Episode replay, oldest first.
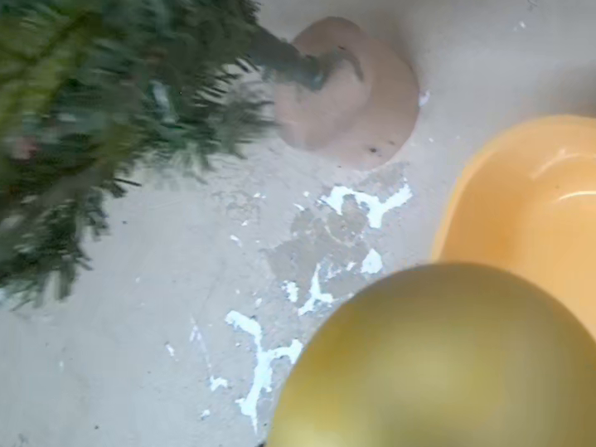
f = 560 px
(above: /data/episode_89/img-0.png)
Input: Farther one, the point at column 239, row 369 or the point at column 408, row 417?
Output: the point at column 239, row 369
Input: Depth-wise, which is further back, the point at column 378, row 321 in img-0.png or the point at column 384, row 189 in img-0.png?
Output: the point at column 384, row 189 in img-0.png
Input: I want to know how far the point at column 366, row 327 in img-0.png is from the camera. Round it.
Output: 8cm
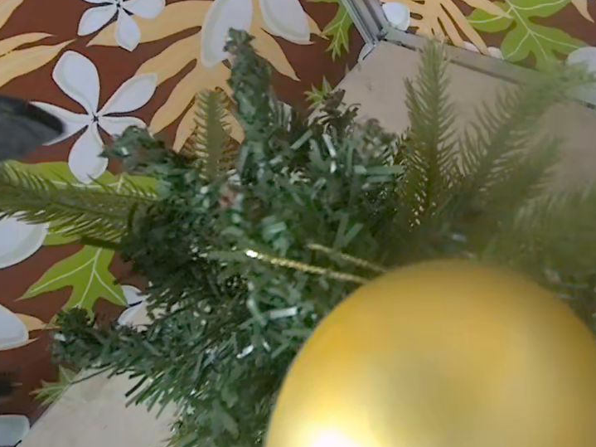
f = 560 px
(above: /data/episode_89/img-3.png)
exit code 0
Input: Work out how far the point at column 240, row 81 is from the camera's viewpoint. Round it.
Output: 16cm
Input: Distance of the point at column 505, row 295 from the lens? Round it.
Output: 8cm
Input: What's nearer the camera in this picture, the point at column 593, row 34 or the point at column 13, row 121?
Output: the point at column 13, row 121
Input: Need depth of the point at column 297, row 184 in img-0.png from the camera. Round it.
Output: 39cm
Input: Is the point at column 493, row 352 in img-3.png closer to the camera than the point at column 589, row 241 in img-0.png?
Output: yes
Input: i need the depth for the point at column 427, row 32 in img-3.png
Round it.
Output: 79cm
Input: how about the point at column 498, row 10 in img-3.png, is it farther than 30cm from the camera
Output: yes
